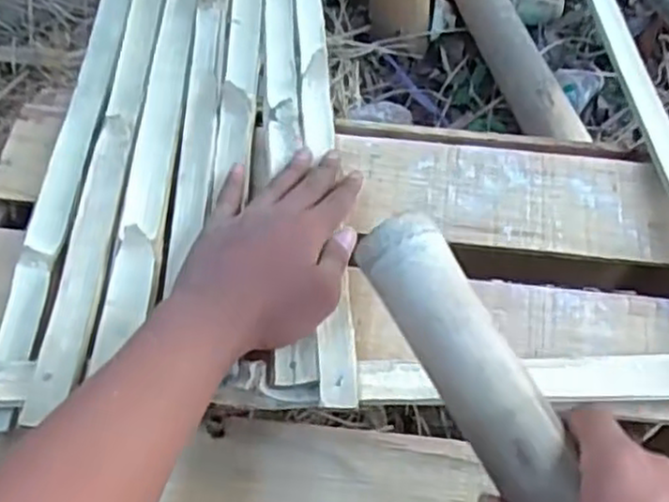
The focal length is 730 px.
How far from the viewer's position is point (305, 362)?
17.84 inches

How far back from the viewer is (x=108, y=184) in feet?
1.790

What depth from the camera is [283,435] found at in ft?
1.538

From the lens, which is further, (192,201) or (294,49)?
(294,49)

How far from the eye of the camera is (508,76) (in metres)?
1.031

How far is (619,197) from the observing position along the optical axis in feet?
1.788

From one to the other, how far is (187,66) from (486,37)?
22.88 inches

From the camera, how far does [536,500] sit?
328 millimetres

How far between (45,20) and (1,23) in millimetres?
61

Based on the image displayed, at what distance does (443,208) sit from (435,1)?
645 mm

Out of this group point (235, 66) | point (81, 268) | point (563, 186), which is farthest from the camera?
point (235, 66)

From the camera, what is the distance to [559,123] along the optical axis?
3.133ft

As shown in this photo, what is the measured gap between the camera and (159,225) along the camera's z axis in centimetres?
52.5

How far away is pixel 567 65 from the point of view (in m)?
1.077

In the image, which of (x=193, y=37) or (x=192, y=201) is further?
(x=193, y=37)

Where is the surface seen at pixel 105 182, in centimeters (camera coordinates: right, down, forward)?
(-16.5, -4.9, 54.6)

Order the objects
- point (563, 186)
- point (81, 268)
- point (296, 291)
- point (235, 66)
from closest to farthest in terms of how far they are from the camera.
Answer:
point (296, 291), point (81, 268), point (563, 186), point (235, 66)

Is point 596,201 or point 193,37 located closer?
point 596,201

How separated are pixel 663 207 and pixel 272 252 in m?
0.298

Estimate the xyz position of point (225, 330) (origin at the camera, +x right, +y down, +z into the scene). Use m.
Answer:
(-0.057, 0.043, 0.396)

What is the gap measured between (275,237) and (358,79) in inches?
25.54

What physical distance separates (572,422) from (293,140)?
0.317 m

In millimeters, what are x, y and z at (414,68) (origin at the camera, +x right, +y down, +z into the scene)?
(123, -277, 1103)
